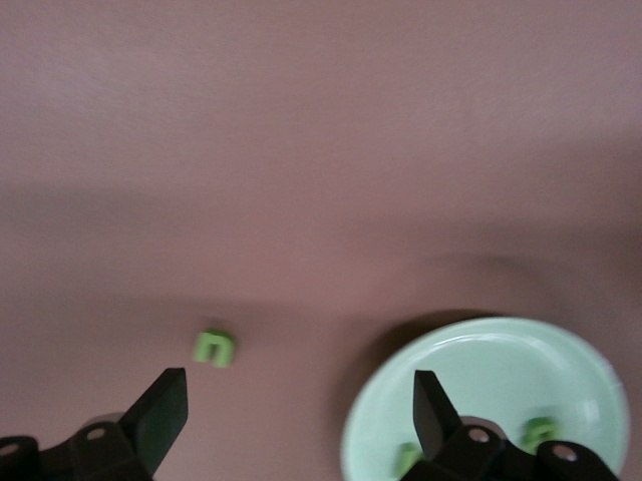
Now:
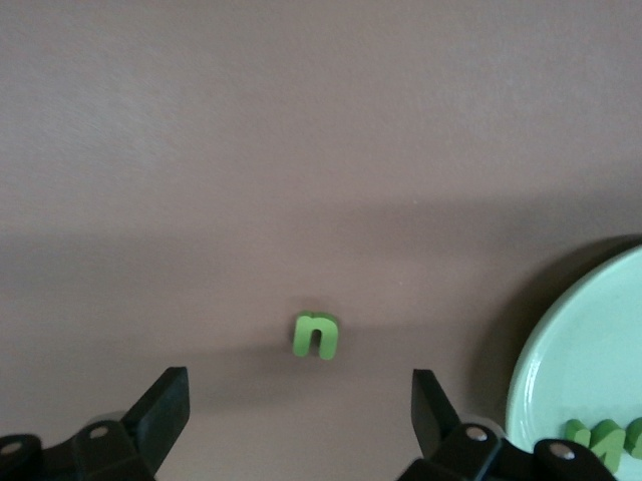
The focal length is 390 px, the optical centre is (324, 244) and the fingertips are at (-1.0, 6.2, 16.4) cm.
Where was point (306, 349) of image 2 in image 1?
[203, 357]
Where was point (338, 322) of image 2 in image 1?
[234, 338]
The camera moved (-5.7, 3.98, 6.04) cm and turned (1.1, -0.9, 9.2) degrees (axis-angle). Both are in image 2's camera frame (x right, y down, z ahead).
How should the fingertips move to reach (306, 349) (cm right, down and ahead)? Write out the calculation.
In image 1: (203, 357)
Lens distortion: small
Without the rotation = (203, 357) rotated by (-1.1, 0.9, -9.2) degrees = (229, 382)
Parallax in x = 229 − 306 = -77 px
Pixels from centre = 229 − 324 = -95 px
Depth = (focal length × move right − pixels from centre × move ahead) / parallax = (390 × (-5.7) − (-95) × 6.04) / (-77) = (-2223 − (-573.8)) / (-77) = -1649.2 / (-77) = 21.4 cm
Right of the camera = (x − centre x) × depth / focal length = (306 − 324) × 21.4 / 390 = -1.0 cm
Down from the camera = (y − centre y) × depth / focal length = (349 − 244) × 21.4 / 390 = 5.8 cm
Offset = (right, down, depth) − fingertips = (-1.0, 5.8, 21.4) − (-1.0, 6.2, 16.4) = (0.0, -0.4, 5.0) cm
If I closed now, would that point be between the fingertips? no
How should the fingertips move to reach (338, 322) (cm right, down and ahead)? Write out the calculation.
In image 1: (234, 338)
Lens distortion: small
Without the rotation = (234, 338) rotated by (-1.1, 0.9, -9.2) degrees = (257, 358)
Parallax in x = 257 − 338 = -81 px
Pixels from centre = 257 − 324 = -67 px
Depth = (focal length × move right − pixels from centre × move ahead) / parallax = (390 × (-5.7) − (-67) × 6.04) / (-81) = (-2223 − (-404.68)) / (-81) = -1818.32 / (-81) = 22.4 cm
Right of the camera = (x − centre x) × depth / focal length = (338 − 324) × 22.4 / 390 = 0.8 cm
Down from the camera = (y − centre y) × depth / focal length = (322 − 244) × 22.4 / 390 = 4.5 cm
Offset = (right, down, depth) − fingertips = (0.8, 4.5, 22.4) − (-1.0, 6.2, 16.4) = (1.8, -1.7, 6.0) cm
If I closed now, would that point be between the fingertips? no
